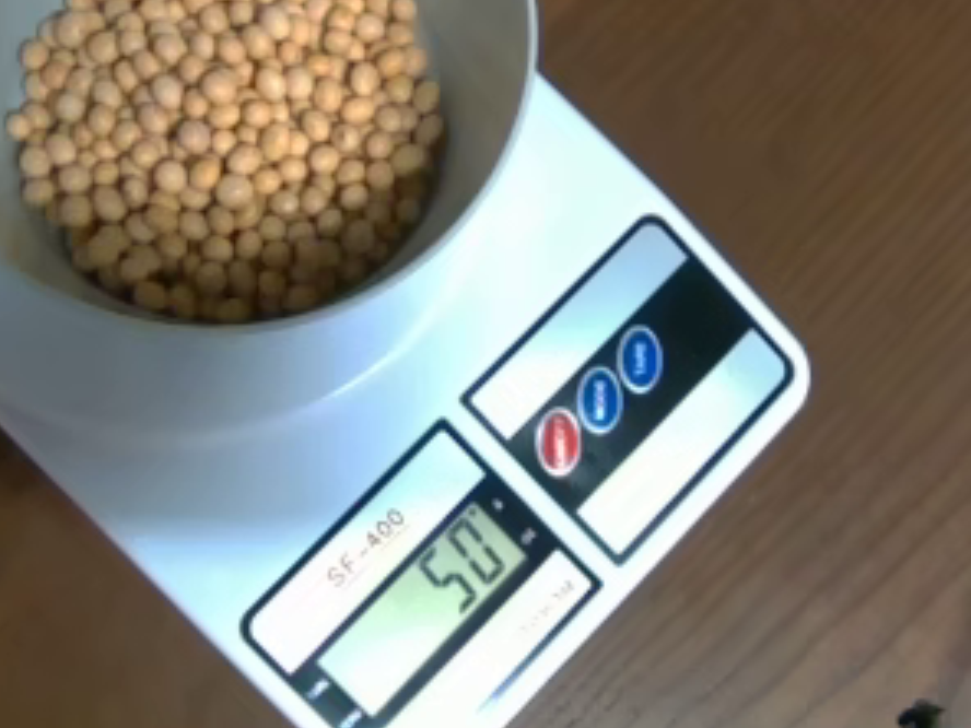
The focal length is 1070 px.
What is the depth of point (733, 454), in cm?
26.2
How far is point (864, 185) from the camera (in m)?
0.29
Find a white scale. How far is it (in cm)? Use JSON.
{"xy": [398, 532], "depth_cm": 24.7}
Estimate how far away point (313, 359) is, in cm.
20.9
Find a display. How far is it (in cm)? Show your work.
Position in the image: (464, 565)
Edge pixels: (344, 687), (499, 531)
Apparent size = sqrt((499 - 344)^2 + (687 - 531)^2) = 220 px
True size ≈ 5.0 cm
Depth = focal length * true size / apparent size = 1070 * 5.0 / 220 = 24.3 cm
